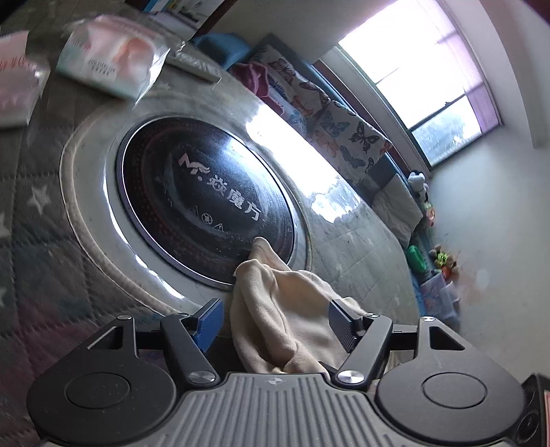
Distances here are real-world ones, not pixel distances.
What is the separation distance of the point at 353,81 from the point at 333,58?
1.026 feet

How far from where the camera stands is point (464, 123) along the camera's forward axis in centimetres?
228.2

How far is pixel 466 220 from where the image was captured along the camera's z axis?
83.61 inches

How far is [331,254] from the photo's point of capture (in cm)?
39.0

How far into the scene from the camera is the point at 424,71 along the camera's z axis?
196.9 centimetres

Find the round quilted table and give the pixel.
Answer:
(52, 268)

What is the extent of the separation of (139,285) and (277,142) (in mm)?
375

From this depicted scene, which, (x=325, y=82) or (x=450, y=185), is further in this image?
(x=450, y=185)

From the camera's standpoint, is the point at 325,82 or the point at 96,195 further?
the point at 325,82

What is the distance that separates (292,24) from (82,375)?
206.3cm

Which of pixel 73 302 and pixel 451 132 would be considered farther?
pixel 451 132

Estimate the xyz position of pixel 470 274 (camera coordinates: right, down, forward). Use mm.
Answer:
(1776, 292, 1851)

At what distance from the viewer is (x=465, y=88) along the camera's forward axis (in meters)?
1.95

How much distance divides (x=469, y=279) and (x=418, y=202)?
911mm

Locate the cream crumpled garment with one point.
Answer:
[285, 309]

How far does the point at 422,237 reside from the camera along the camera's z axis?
2.30 metres

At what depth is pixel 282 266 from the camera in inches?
10.40

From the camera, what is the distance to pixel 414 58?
1891 mm

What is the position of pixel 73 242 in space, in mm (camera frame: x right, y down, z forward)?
(-142, 0, 136)
